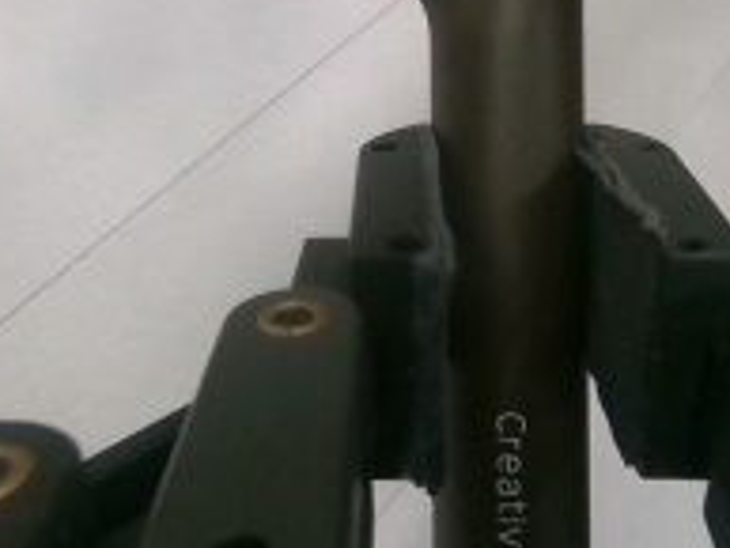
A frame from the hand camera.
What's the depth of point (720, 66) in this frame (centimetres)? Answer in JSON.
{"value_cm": 25.8}
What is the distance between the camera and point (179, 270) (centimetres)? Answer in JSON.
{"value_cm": 20.4}
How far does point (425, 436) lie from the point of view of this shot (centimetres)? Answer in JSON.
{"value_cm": 8.5}
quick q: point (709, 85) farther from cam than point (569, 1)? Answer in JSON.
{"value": true}
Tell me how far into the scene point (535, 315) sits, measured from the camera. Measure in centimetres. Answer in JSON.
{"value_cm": 9.5}
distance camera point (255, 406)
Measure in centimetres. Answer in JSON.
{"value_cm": 6.8}
